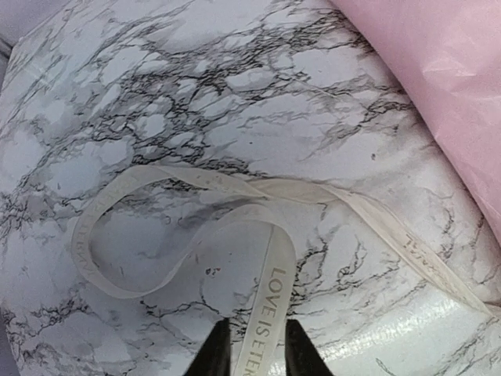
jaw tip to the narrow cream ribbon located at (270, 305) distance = 8.2 cm
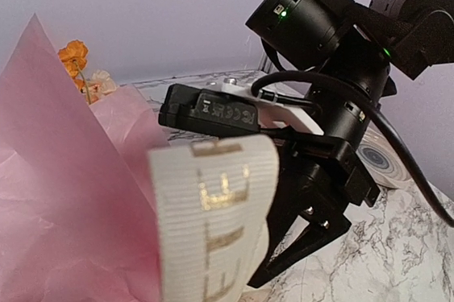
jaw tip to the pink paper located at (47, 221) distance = 12.4 cm
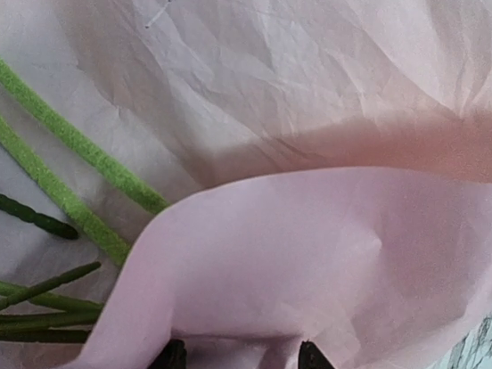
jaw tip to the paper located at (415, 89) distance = 15.9 cm
